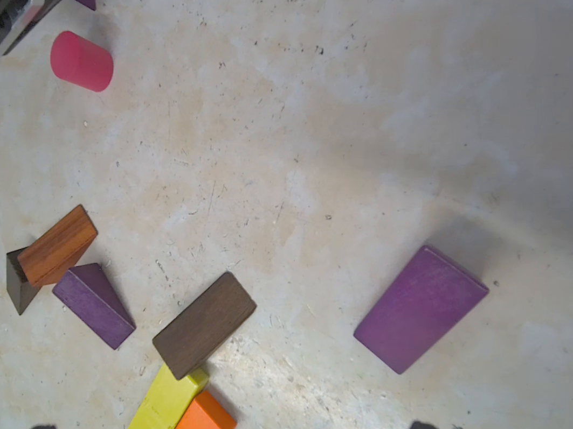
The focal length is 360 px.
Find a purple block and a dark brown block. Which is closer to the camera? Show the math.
Purple block: at (433, 293), depth ≈ 15.8 cm
Dark brown block: at (221, 308), depth ≈ 22.4 cm
Depths: 15.8 < 22.4
Closer to the camera: purple block
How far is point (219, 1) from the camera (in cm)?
22.5
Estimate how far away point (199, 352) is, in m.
0.22
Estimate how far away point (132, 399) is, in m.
0.28
